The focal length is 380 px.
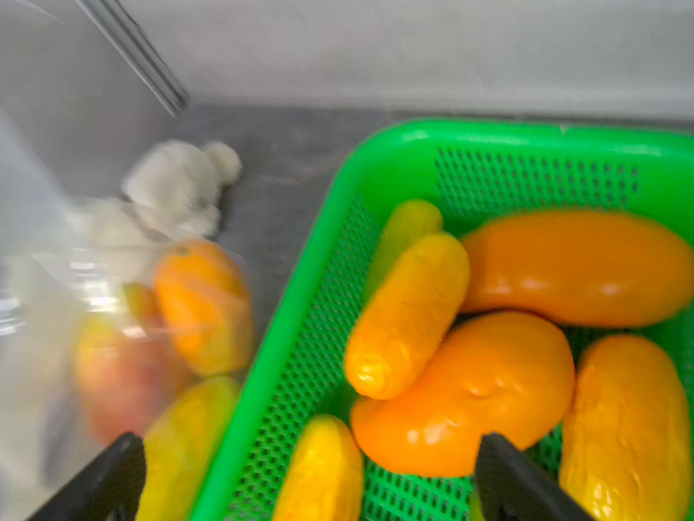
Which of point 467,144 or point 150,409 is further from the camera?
point 467,144

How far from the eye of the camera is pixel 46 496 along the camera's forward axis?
24.3 cm

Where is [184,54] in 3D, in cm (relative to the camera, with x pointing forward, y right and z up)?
(55.3, -25.7, 30.3)

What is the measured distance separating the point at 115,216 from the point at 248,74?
28.8 centimetres

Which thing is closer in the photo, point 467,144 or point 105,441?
point 105,441

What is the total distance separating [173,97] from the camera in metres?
0.633

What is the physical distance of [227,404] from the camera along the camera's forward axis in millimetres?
246

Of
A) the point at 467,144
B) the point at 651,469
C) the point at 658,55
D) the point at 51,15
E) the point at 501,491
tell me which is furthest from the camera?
the point at 51,15

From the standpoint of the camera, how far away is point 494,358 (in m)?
0.242

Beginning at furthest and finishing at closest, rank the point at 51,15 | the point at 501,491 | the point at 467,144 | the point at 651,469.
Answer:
1. the point at 51,15
2. the point at 467,144
3. the point at 651,469
4. the point at 501,491

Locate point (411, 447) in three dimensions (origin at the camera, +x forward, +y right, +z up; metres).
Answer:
(0.247, 0.039, -0.109)

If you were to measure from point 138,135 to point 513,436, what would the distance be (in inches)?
26.34

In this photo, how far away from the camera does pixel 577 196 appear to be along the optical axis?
0.911 feet

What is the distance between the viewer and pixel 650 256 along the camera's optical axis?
240 mm

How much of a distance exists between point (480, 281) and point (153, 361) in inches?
8.82

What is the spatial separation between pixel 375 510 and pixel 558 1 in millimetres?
406

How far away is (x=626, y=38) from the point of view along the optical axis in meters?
0.331

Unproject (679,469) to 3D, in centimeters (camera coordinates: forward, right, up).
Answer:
(21.5, 16.9, -9.9)

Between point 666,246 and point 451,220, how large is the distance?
0.482ft

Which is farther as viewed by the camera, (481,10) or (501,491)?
(481,10)

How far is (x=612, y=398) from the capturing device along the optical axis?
23.0 cm

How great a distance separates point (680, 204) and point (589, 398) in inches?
4.80

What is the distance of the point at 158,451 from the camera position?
0.666 feet
